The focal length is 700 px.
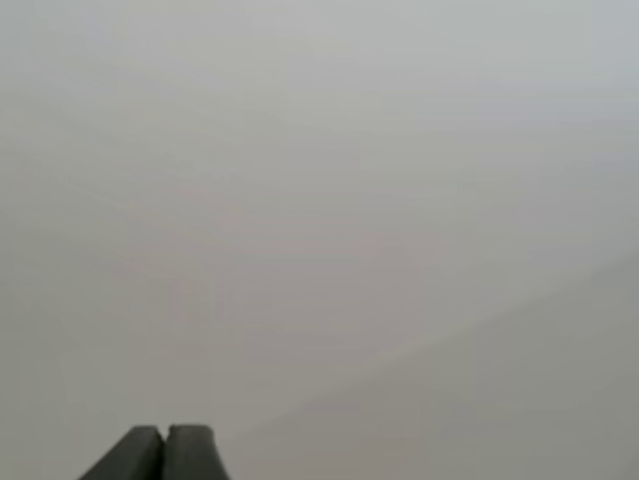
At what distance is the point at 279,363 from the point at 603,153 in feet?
0.762

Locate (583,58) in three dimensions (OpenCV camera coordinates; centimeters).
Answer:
(15.1, -10.4, 42.4)

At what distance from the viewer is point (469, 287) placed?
17.42 inches

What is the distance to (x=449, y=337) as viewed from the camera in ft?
1.467

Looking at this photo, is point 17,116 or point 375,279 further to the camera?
point 375,279

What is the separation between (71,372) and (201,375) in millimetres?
80

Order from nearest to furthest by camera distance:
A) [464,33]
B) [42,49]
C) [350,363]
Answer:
[42,49]
[464,33]
[350,363]

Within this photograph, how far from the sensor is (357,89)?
407mm

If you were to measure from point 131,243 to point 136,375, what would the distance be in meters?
0.083

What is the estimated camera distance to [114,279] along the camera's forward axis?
407 mm

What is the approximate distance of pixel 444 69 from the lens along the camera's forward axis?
413 millimetres

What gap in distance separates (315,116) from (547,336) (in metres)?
0.203

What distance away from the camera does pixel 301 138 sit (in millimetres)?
408

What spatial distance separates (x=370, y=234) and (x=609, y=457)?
22.7cm

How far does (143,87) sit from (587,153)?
0.264m

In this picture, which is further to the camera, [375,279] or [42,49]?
[375,279]

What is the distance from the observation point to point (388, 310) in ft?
1.435

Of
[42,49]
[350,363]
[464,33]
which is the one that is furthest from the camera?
[350,363]

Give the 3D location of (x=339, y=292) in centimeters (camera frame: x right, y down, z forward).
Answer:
(1.1, 3.2, 43.1)

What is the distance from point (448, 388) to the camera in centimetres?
45.4

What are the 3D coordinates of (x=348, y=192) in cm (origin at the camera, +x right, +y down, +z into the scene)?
(1.6, -2.7, 41.9)

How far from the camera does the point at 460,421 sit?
1.509 feet

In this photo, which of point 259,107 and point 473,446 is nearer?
point 259,107
